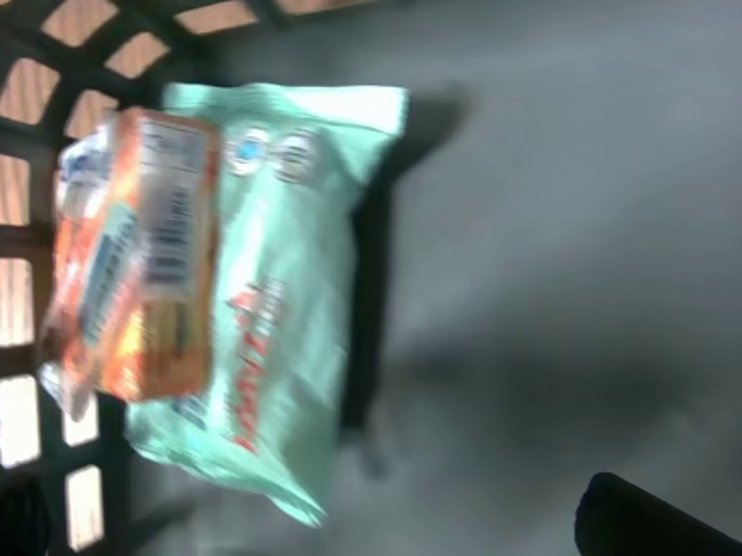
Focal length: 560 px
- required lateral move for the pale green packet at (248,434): left
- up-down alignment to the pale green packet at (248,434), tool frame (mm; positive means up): -22
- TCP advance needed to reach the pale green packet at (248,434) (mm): 46
